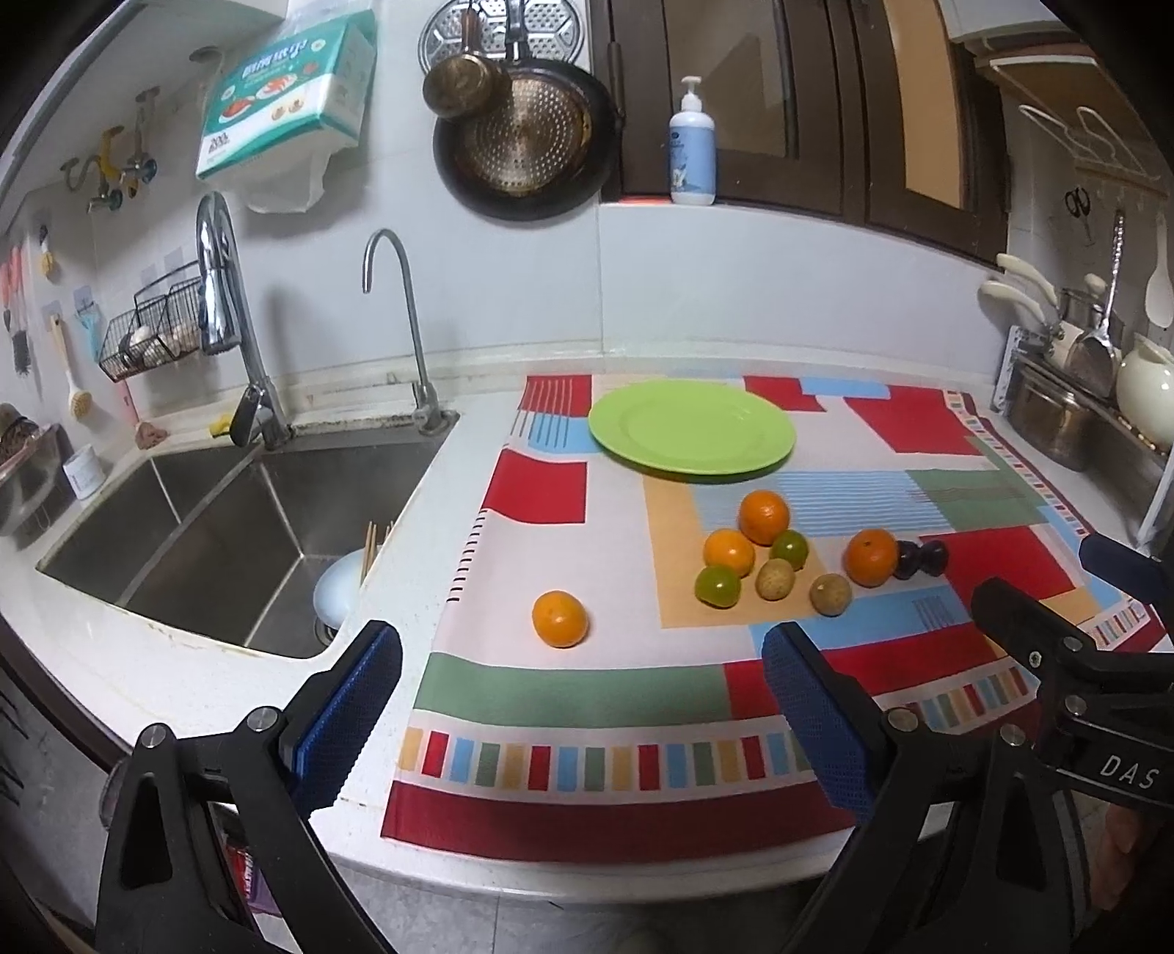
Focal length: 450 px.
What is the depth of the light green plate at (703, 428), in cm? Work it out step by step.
Real size ≈ 21.6 cm
Opposite edges: (588, 417), (796, 438)
Size in pixels = √((796 - 588)² + (438 - 417)²) = 209 px
Depth = focal length · real size / size in pixels = 450 · 21.6 / 209 = 46.5 cm
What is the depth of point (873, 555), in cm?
25.7
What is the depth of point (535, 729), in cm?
21.0
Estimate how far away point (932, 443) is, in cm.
44.1
